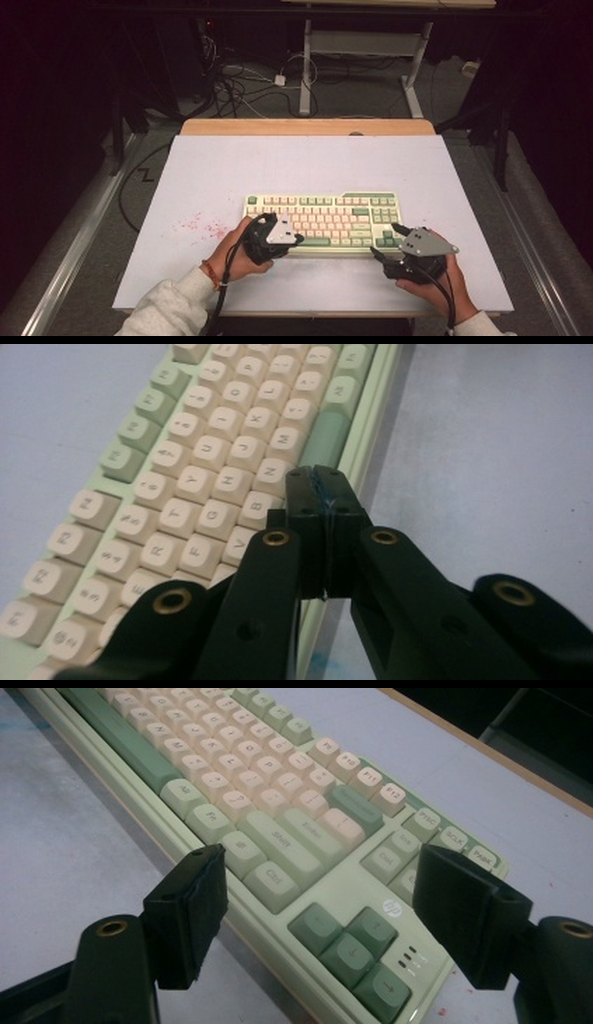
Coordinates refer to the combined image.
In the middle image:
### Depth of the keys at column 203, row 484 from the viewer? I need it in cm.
Along the camera's viewing axis, the keys at column 203, row 484 is 15.0cm out.

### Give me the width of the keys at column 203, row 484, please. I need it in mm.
Side to side, the width of the keys at column 203, row 484 is about 18mm.

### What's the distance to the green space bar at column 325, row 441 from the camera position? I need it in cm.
The green space bar at column 325, row 441 has a depth from the camera of 14.8cm.

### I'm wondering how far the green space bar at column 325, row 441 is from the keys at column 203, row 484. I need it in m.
The real-world distance between the keys at column 203, row 484 and the green space bar at column 325, row 441 is approximately 0.064m.

